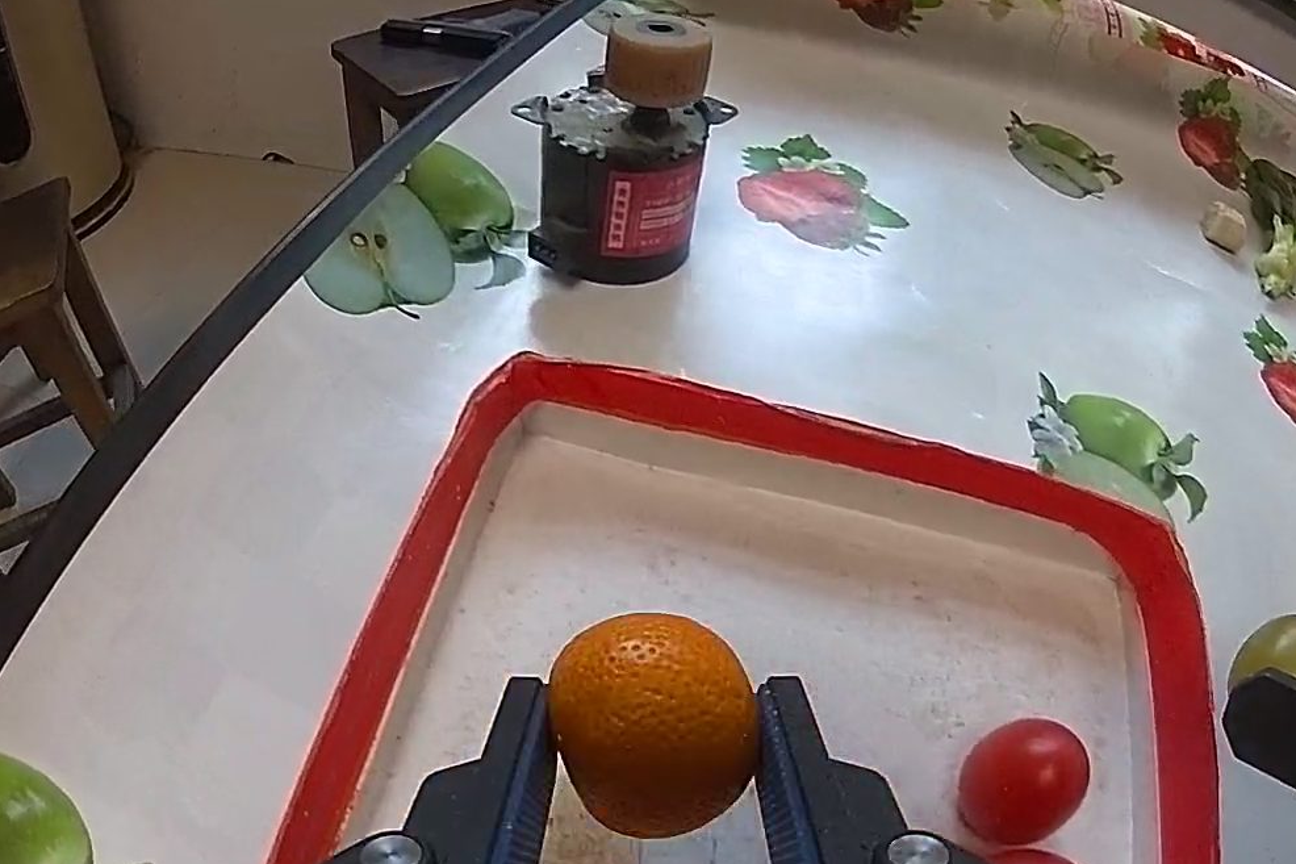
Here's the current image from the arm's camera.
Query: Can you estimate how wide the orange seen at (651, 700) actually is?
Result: Somewhere near 28 millimetres.
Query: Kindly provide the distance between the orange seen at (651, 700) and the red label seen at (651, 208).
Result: Looks like 197 millimetres.
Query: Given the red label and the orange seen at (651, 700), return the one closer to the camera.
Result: The nearer one is the orange.
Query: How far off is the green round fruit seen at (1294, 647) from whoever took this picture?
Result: Approximately 120 millimetres.
